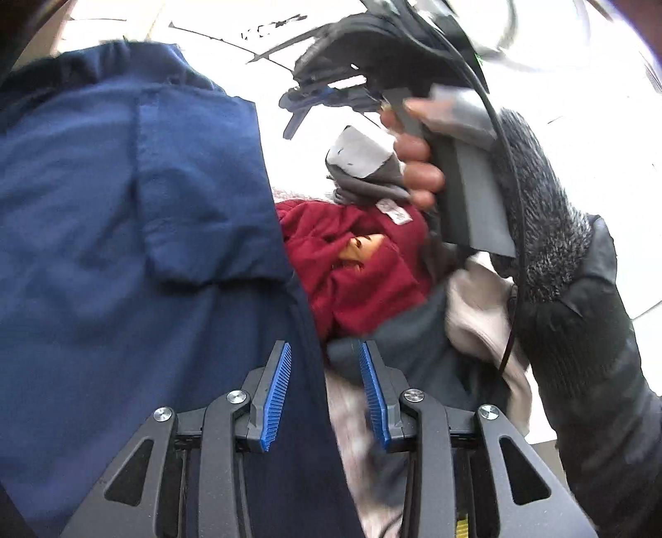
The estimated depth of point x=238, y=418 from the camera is 68 mm.
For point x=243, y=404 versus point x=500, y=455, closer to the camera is point x=500, y=455.
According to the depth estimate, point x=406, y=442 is 61 mm from the camera.
